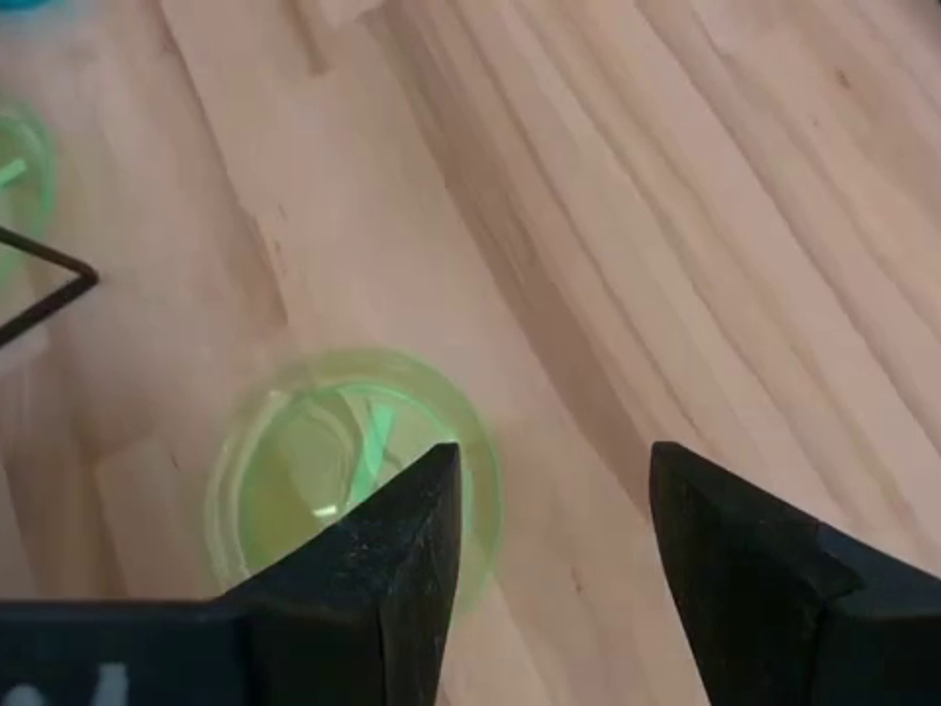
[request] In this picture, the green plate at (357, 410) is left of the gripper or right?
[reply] Confirmed: left.
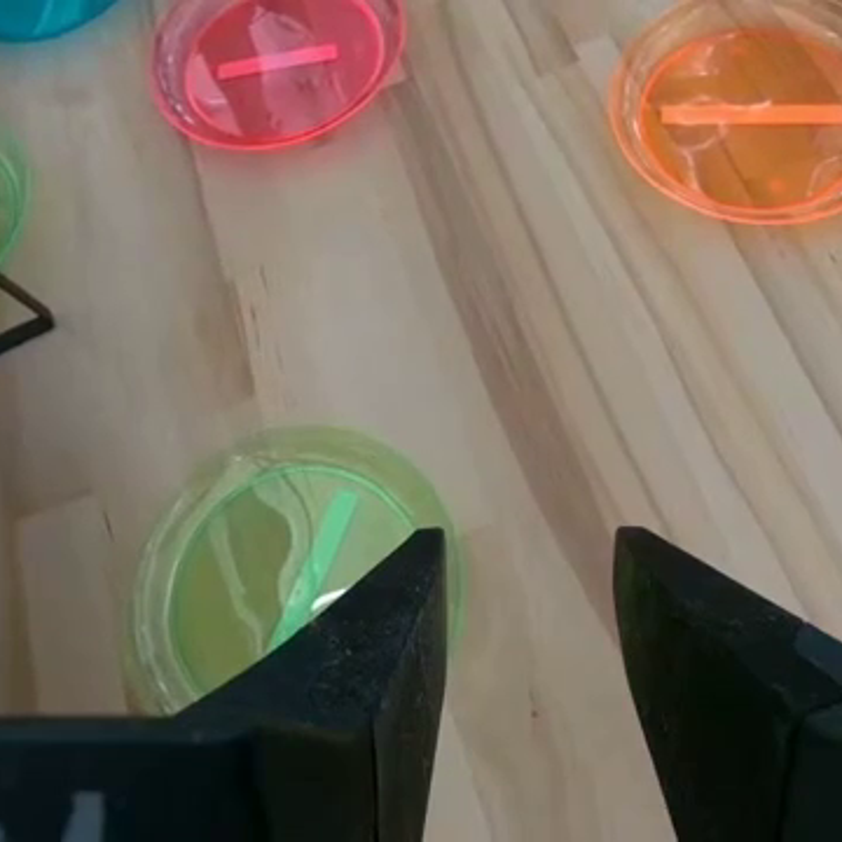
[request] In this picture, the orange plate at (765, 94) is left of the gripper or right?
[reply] Confirmed: right.
